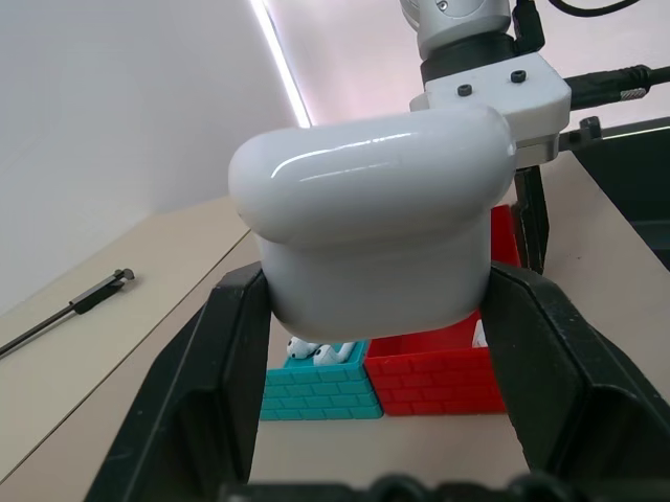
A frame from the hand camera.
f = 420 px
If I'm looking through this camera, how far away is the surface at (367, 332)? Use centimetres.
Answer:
9.4 centimetres or so.
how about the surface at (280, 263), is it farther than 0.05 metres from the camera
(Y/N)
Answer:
Y
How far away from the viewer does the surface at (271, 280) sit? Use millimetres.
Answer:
Close to 90 millimetres.
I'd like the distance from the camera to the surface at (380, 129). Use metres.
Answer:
About 0.073 metres.
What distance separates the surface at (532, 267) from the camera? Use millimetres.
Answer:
It's 220 millimetres away.
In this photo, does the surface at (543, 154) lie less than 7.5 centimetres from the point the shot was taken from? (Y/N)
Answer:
N
